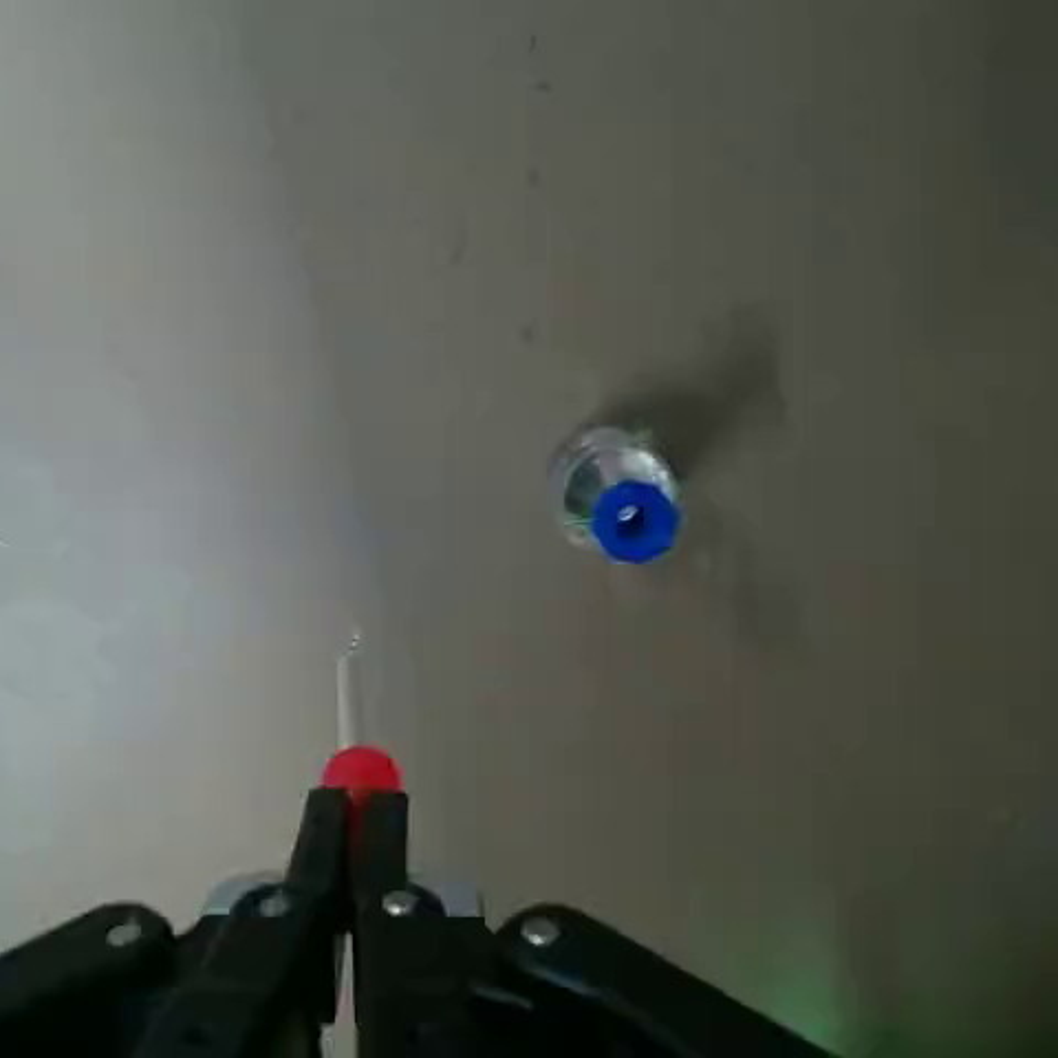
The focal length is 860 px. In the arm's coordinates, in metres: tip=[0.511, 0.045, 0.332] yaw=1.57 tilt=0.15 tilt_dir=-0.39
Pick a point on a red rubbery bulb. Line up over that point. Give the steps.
Red rubbery bulb: pixel (362, 770)
Going straight down, the gripper lands at: (429, 480)
Error right in the image ~ -0.001 m
Error up in the image ~ 0.007 m (measured in the arm's xy plane; from this camera angle, the point appears below the landing spot)
Image right, in the arm's axes = (cos(yaw), sin(yaw)) = (cos(1.57), sin(1.57)) = (0.001, 1.000)
Image up, in the arm's axes = (-sin(yaw), cos(yaw)) = (-1.000, 0.001)
Move = error right * image right + error up * image up = -0.001 * (0.001, 1.000) + 0.007 * (-1.000, 0.001) = (-0.007, -0.001) m
New position = tip + move = (0.511, 0.045) + (-0.007, -0.001) = (0.504, 0.044) m
Distance to move = sqrt((-0.007)**2 + (-0.001)**2) = 0.007 m
Lined up to begin with (within 0.02 m)? 0.007 < 0.02, so yes
